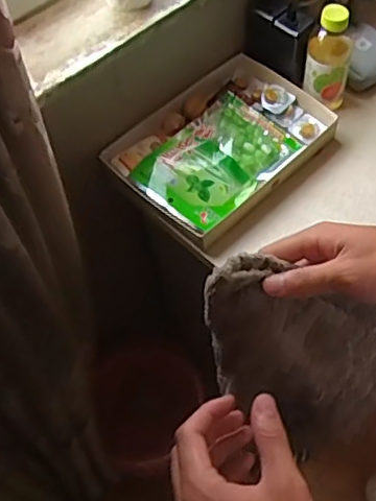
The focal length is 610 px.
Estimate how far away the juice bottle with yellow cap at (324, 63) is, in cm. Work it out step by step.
Endpoints: (340, 4), (324, 105)
True size ≈ 16.0 cm
Size in pixels = √((340 - 324)² + (105 - 4)²) = 102 px
Depth = focal length · true size / size in pixels = 610 · 16.0 / 102 = 95.7 cm
